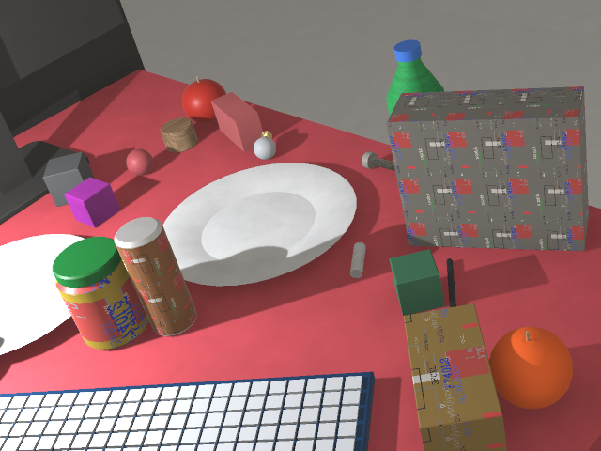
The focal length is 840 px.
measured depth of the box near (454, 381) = 0.704m
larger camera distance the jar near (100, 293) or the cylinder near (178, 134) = The cylinder
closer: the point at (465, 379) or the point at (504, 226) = The point at (465, 379)
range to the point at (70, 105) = 1.554m
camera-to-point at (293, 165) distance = 1.174m
